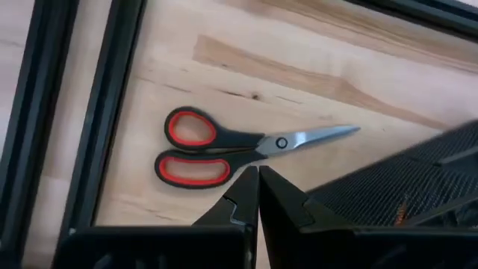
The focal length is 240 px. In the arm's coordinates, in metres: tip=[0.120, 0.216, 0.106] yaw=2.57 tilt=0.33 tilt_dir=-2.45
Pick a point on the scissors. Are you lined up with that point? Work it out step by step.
Scissors: pixel (252, 146)
Where the gripper would land: (239, 153)
Error right in the picture ≈ 0.012 m
Error up in the picture ≈ 0.007 m
Picture right, in the arm's axes = (cos(yaw), sin(yaw)) = (cos(2.57), sin(2.57)) = (-0.841, 0.541)
Picture up, in the arm's axes = (-sin(yaw), cos(yaw)) = (-0.541, -0.841)
Move = error right × picture right + error up × picture up = 0.012 × (-0.841, 0.541) + 0.007 × (-0.541, -0.841) = (-0.014, 0.001) m
New position = tip + move = (0.120, 0.216) + (-0.014, 0.001) = (0.106, 0.217) m
Length of the move = √((-0.014)² + 0.001²) = 0.014 m
Lined up (within 0.02 m)? 0.014 < 0.02, so yes
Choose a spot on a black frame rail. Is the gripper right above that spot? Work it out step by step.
Black frame rail: pixel (92, 181)
Where the gripper would land: (239, 153)
Error right in the picture ≈ -0.125 m
Error up in the picture ≈ -0.021 m
Picture right, in the arm's axes = (cos(yaw), sin(yaw)) = (cos(2.57), sin(2.57)) = (-0.841, 0.541)
Picture up, in the arm's axes = (-sin(yaw), cos(yaw)) = (-0.541, -0.841)
Move = error right × picture right + error up × picture up = -0.125 × (-0.841, 0.541) + (-0.021) × (-0.541, -0.841) = (0.116, -0.050) m
New position = tip + move = (0.120, 0.216) + (0.116, -0.050) = (0.236, 0.166) m
Length of the move = √(0.116² + (-0.050)²) = 0.126 m
Lined up (within 0.02 m)? 0.126 ≥ 0.02, so no
